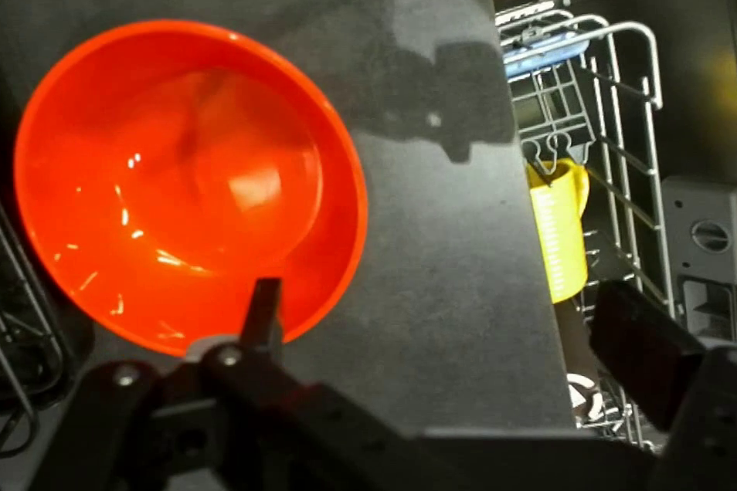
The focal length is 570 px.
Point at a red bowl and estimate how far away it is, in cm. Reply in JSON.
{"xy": [191, 184], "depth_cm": 26.2}
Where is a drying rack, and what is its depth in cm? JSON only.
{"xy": [566, 89], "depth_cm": 38.3}
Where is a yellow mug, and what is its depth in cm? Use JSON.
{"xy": [559, 199], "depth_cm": 43.0}
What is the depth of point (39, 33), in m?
0.243
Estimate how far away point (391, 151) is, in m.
0.251
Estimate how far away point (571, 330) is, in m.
0.486
